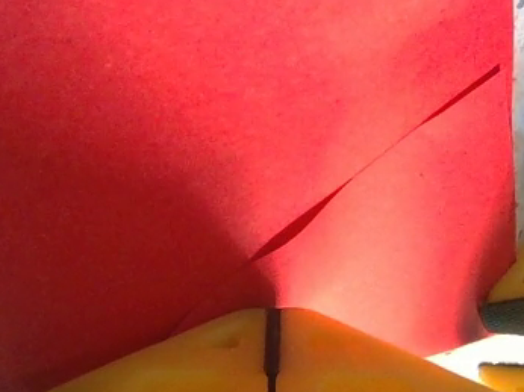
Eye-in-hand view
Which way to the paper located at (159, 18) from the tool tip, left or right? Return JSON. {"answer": "left"}
